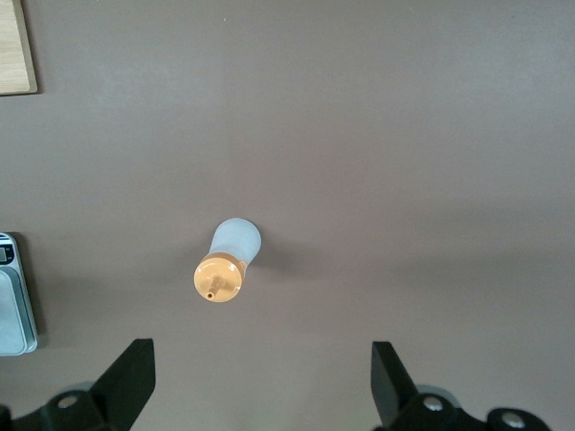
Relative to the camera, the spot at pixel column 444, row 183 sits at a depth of 20.6 inches.
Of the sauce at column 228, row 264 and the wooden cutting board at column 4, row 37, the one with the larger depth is the wooden cutting board.
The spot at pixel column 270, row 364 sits 23.9 inches from the camera.
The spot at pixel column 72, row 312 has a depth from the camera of 23.9 inches.
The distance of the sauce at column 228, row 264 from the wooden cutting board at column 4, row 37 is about 17.4 inches.
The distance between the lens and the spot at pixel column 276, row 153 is 20.8 inches.
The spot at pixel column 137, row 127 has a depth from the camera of 20.9 inches.
